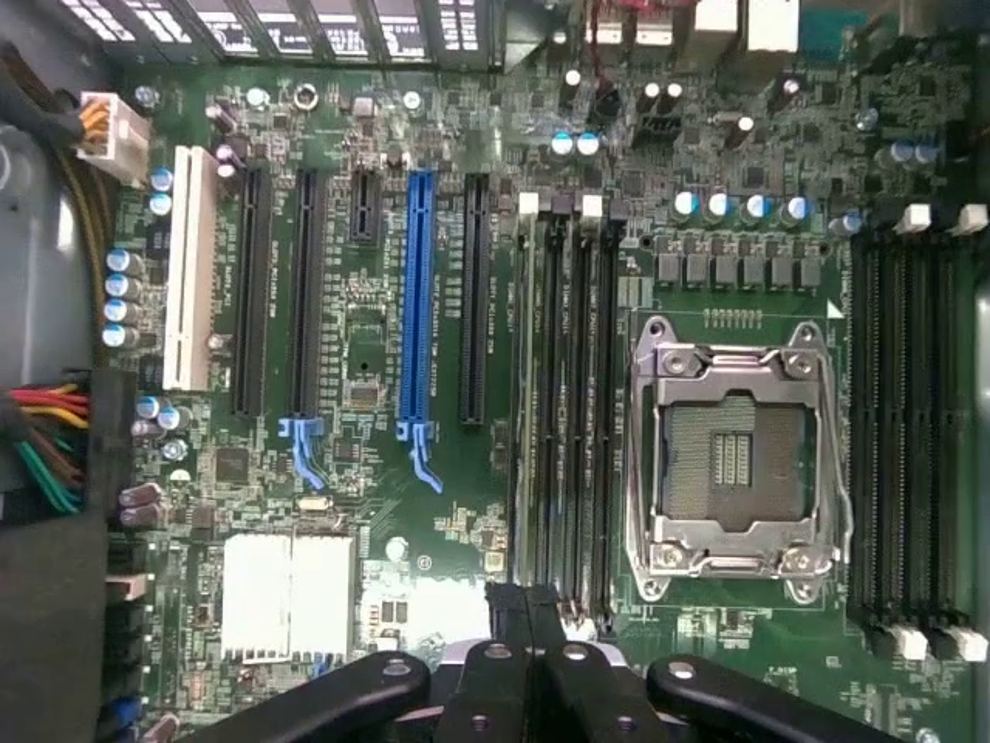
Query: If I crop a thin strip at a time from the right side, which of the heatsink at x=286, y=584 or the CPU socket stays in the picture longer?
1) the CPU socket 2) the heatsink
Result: 2) the heatsink
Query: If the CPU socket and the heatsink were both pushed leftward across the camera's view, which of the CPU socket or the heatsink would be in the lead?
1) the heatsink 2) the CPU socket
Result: 1) the heatsink
